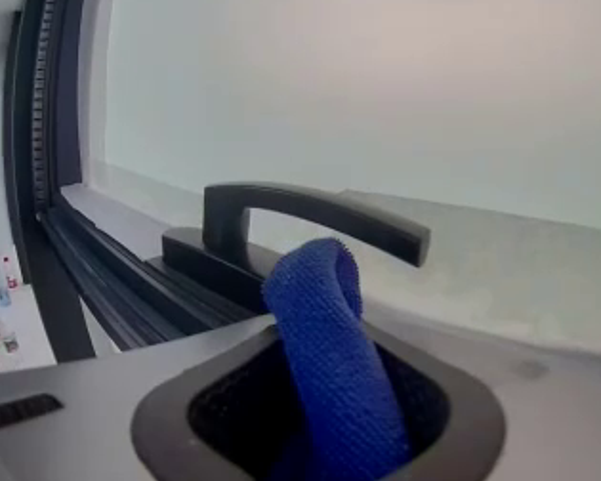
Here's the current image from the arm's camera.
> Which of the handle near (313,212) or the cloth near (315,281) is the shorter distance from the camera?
The cloth
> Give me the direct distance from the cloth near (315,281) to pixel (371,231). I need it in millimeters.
30 millimeters
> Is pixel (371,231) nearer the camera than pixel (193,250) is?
Yes
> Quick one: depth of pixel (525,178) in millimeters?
93 millimeters
